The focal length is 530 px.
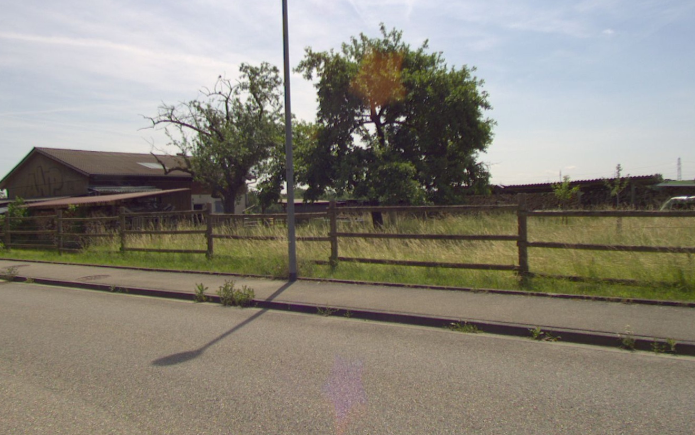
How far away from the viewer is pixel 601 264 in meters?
8.73

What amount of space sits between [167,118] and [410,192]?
51.2 feet

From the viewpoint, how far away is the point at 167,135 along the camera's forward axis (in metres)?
26.3

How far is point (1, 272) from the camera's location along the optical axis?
14.3m

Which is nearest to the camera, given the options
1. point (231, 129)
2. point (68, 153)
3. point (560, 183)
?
point (231, 129)

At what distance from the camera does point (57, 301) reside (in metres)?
9.56

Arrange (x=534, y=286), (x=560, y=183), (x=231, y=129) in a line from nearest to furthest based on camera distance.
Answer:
1. (x=534, y=286)
2. (x=231, y=129)
3. (x=560, y=183)

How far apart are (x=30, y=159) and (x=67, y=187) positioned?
19.8ft

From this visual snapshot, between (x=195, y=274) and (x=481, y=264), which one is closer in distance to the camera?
(x=481, y=264)

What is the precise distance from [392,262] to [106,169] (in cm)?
3124

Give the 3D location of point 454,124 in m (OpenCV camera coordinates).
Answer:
(3.70, -3.15, 18.72)

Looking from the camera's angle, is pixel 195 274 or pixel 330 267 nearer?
pixel 330 267

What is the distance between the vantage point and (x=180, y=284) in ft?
34.6

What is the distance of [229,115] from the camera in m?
28.7

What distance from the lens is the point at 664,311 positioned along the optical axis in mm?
6975

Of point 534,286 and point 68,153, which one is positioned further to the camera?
point 68,153

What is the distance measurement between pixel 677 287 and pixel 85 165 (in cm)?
3626

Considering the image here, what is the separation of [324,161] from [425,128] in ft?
16.3

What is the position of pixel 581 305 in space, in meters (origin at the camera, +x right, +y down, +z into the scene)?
(3.16, 1.16, 7.47)

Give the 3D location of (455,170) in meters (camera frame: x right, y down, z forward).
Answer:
(3.73, -1.60, 18.72)

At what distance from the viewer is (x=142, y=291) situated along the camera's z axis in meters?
10.1

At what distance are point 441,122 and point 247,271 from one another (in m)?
10.5

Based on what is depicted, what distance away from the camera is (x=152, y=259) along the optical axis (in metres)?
14.2
